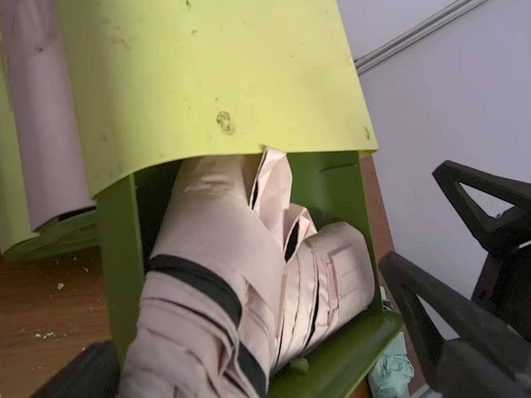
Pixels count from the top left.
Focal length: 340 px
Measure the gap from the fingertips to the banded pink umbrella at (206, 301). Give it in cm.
roughly 2.6 cm

